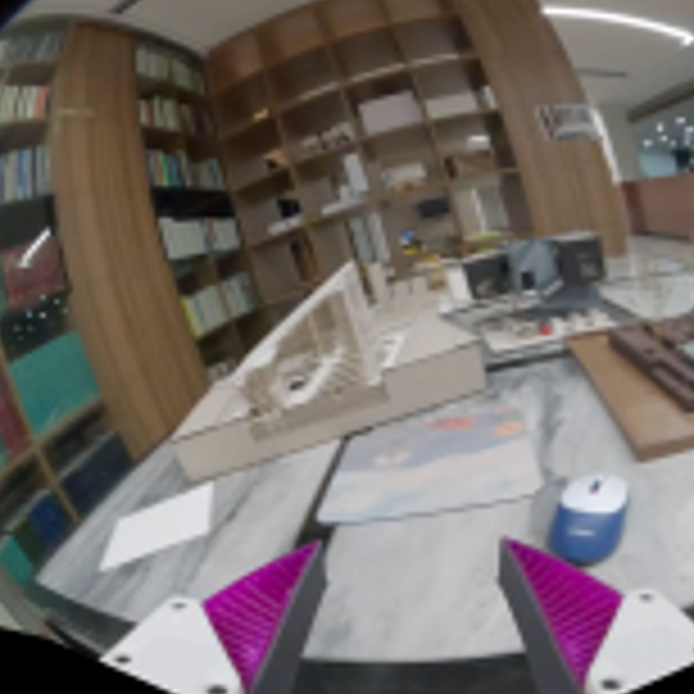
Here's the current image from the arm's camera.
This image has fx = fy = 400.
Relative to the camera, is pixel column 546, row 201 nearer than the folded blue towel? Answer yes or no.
I can't answer that: there isn't a folded blue towel in the photo.
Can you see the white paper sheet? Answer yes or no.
yes
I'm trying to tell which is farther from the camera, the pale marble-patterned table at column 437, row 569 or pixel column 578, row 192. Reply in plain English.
Depth comparison of the pale marble-patterned table at column 437, row 569 and pixel column 578, row 192: the farther is pixel column 578, row 192.
